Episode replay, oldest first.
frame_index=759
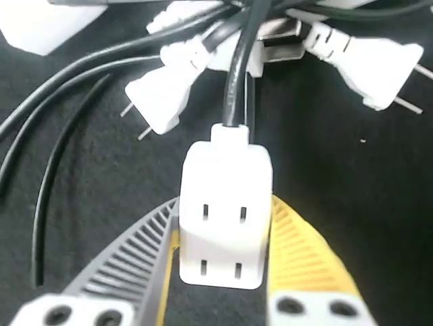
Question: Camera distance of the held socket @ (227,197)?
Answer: 10.3 centimetres.

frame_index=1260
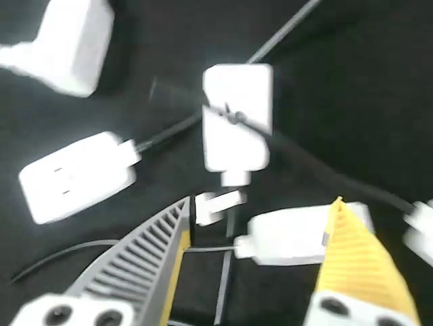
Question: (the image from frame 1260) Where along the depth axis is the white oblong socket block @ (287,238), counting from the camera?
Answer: 13.4 centimetres.

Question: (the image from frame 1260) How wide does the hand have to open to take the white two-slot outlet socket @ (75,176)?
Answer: 3.1 centimetres.

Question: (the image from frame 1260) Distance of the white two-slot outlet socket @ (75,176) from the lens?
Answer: 14.6 centimetres.

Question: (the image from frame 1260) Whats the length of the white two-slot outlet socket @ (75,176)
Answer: 5.7 centimetres.

